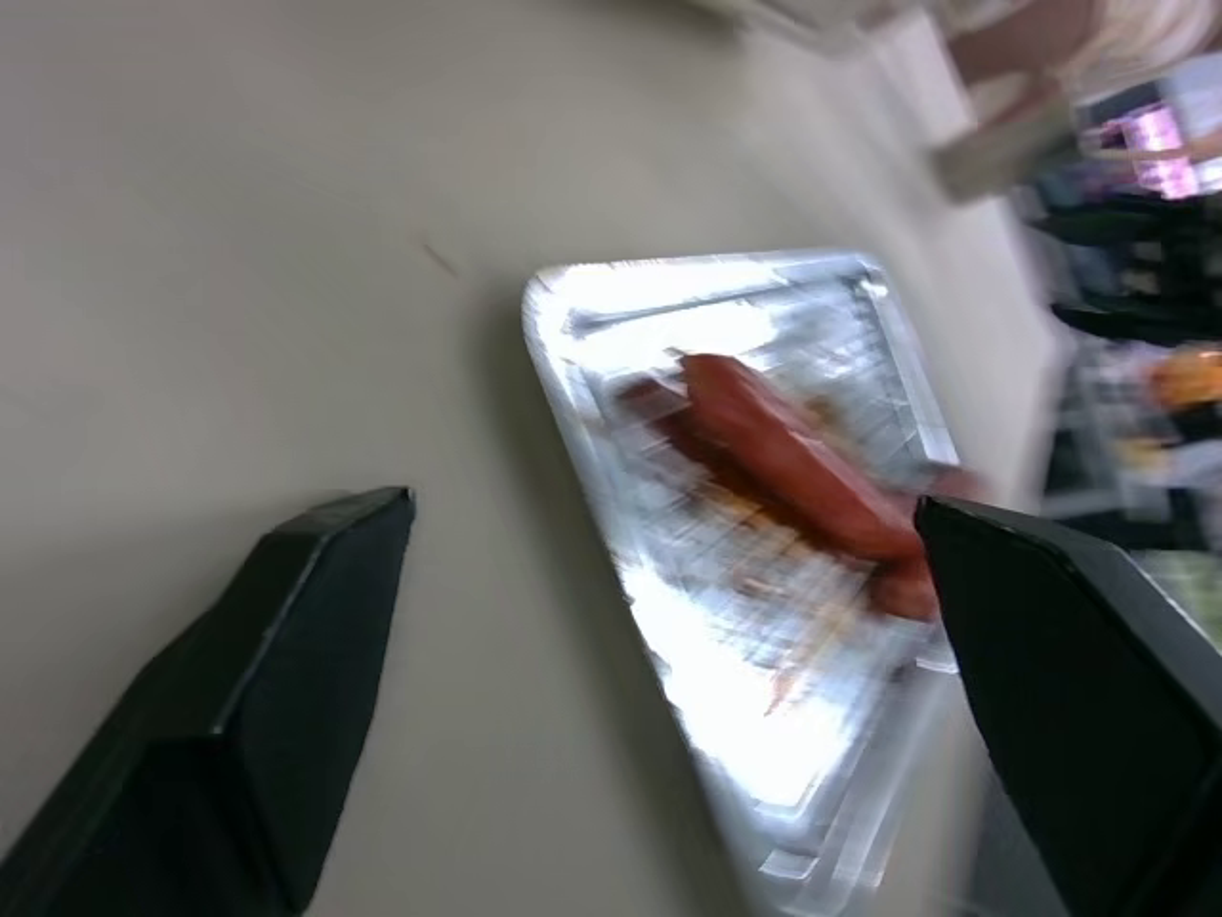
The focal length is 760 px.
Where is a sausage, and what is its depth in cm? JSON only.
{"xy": [739, 411], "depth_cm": 16.0}
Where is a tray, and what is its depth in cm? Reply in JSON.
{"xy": [799, 692], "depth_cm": 16.5}
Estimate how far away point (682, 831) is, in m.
0.12
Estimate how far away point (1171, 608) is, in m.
0.07
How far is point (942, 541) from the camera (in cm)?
9.3
